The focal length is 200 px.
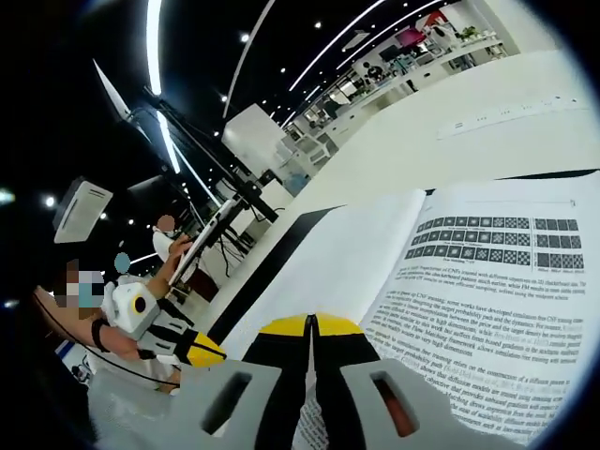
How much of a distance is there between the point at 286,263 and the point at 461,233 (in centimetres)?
22.8

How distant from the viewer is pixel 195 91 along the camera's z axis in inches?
95.47

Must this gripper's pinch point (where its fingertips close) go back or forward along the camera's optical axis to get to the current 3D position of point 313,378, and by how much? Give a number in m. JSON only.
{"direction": "back", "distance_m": 0.022}

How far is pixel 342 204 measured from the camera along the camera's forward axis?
0.305m

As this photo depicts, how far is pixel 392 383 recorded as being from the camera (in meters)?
0.046

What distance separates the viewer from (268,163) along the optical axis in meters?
4.105

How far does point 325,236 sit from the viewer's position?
257 millimetres

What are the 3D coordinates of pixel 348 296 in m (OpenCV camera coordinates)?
(0.031, 0.052, 0.146)

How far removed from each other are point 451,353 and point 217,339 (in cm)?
31.8

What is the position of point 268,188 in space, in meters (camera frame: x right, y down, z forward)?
(-0.411, -0.423, 2.017)

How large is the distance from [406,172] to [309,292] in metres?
0.189

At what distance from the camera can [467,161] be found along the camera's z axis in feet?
0.485

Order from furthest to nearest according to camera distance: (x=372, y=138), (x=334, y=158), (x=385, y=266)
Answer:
(x=334, y=158), (x=372, y=138), (x=385, y=266)

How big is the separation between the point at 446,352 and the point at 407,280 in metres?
0.057

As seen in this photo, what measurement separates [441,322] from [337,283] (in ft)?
0.332

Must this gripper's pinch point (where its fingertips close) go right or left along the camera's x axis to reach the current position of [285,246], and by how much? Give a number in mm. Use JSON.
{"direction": "left", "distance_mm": 44}

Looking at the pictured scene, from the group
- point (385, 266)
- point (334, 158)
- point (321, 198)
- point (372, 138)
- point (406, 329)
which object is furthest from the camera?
point (334, 158)

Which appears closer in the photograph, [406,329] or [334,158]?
[406,329]

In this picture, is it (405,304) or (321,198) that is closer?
(405,304)

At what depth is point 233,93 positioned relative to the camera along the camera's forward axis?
3354 mm

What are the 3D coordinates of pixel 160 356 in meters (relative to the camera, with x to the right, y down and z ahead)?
(-0.190, 0.165, 0.161)

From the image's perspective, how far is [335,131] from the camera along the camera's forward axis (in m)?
2.542

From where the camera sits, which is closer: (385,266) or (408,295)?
(408,295)

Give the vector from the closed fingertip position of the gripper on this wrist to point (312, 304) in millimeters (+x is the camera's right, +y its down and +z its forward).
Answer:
(0, 6, 45)

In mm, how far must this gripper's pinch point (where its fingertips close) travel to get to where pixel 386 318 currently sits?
49

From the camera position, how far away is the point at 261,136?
4126 mm

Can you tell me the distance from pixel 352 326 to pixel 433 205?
0.384ft
